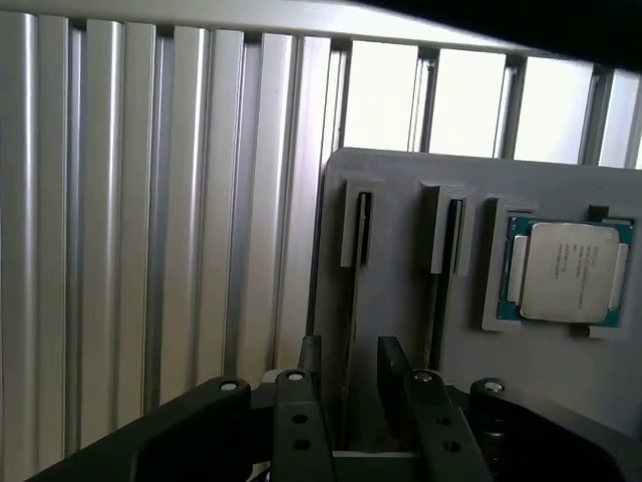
Query: Camera-wise, the point at (x=201, y=88) or the thin dark strip located at (x=357, y=270), which is closer? Tell me briefly.
Result: The thin dark strip located at (x=357, y=270) is closest.
Query: Please give distance of the point at (x=201, y=88) from the thin dark strip located at (x=357, y=270). Measure in cm. A rough figure will do. Tell me briefly.
Result: Approximately 11cm.
Query: Range to the point at (x=60, y=170) in cm? A rough figure will do. Tell me briefly.
Result: It's about 19cm away.
Query: How far away from the viewer does the square silver processor located at (x=569, y=270) sit in cm? A rough figure will do. Tell me briefly.
Result: It's roughly 17cm from the lens.
Query: The grey holder located at (x=402, y=181) — depth in cm? A rough figure will do. Tell me briefly.
Result: 18cm, roughly.
